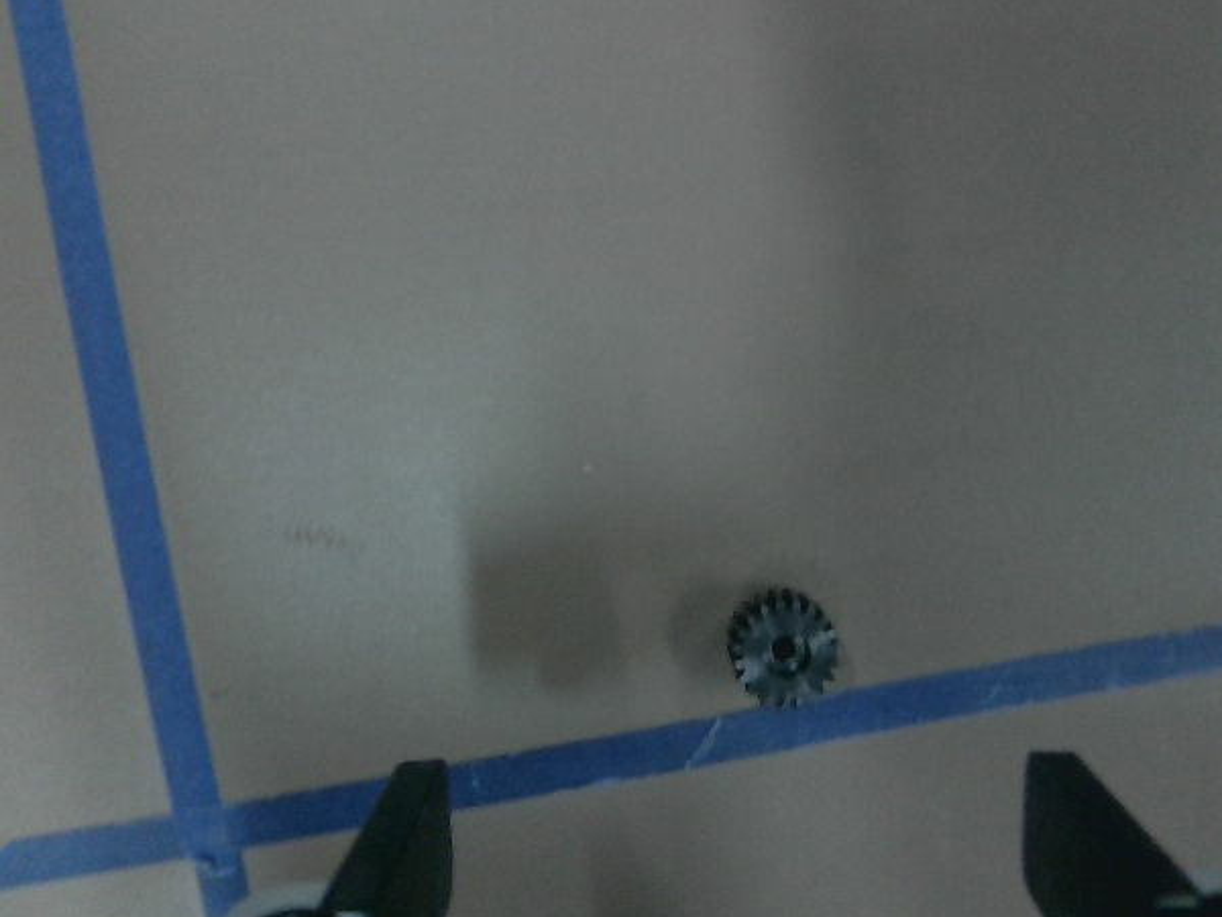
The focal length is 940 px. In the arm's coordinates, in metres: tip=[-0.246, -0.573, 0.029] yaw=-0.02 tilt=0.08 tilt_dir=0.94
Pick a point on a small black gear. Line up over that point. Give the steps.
Small black gear: at (781, 632)
Where the gripper would land: (710, 705)
Gap right in the picture ≈ 0.015 m
Gap up in the picture ≈ 0.017 m
Picture right, in the arm's axes = (cos(yaw), sin(yaw)) = (cos(-0.02), sin(-0.02)) = (1.000, -0.020)
Picture up, in the arm's axes = (-sin(yaw), cos(yaw)) = (0.020, 1.000)
Move = gap right · picture right + gap up · picture up = 0.015 · (1.000, -0.020) + 0.017 · (0.020, 1.000) = (0.015, 0.017) m
Goal = tip + move = (-0.246, -0.573) + (0.015, 0.017) = (-0.231, -0.556) m
Length of the move = √(0.015² + 0.017²) = 0.023 m
Already lined up (within 0.02 m)? 0.023 ≥ 0.02, so no
